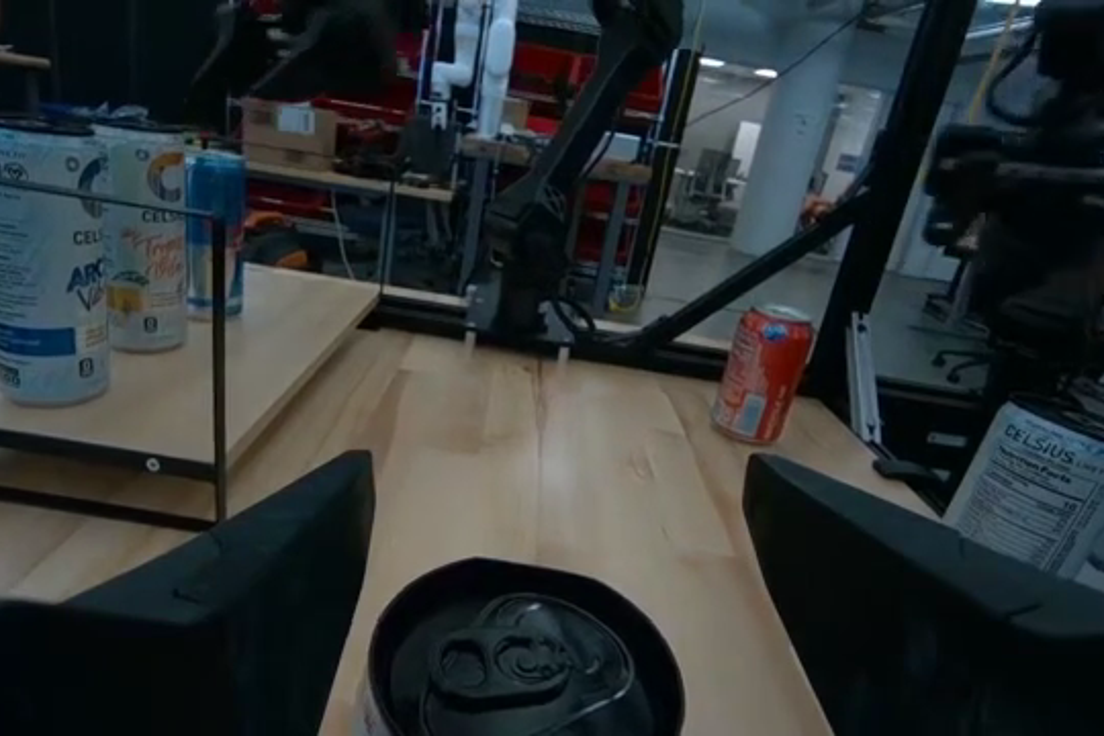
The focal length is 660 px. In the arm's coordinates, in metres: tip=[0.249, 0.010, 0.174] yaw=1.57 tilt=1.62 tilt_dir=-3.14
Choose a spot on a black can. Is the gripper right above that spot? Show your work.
Black can: at (518, 653)
Where the gripper would land: (542, 642)
Error right in the image ≈ -0.004 m
Error up in the image ≈ -0.002 m
Image right, in the arm's axes = (cos(yaw), sin(yaw)) = (cos(1.57), sin(1.57)) = (0.001, 1.000)
Image up, in the arm's axes = (-sin(yaw), cos(yaw)) = (-1.000, 0.001)
Move = error right × image right + error up × image up = -0.004 × (0.001, 1.000) + (-0.002) × (-1.000, 0.001) = (0.002, -0.004) m
Goal = tip + move = (0.249, 0.010) + (0.002, -0.004) = (0.251, 0.006) m
Distance to move = √(0.002² + (-0.004)²) = 0.004 m
Lined up (within 0.02 m)? 0.004 < 0.02, so yes
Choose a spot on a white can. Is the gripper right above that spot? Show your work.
White can: at (1053, 471)
Where the gripper would land: (542, 642)
Error right in the image ≈ 0.240 m
Error up in the image ≈ 0.169 m
Image right, in the arm's axes = (cos(yaw), sin(yaw)) = (cos(1.57), sin(1.57)) = (0.001, 1.000)
Image up, in the arm's axes = (-sin(yaw), cos(yaw)) = (-1.000, 0.001)
Move = error right × image right + error up × image up = 0.240 × (0.001, 1.000) + 0.169 × (-1.000, 0.001) = (-0.169, 0.240) m
Goal = tip + move = (0.249, 0.010) + (-0.169, 0.240) = (0.080, 0.250) m
Distance to move = √((-0.169)² + 0.240²) = 0.294 m
Lined up (within 0.02 m)? 0.294 ≥ 0.02, so no
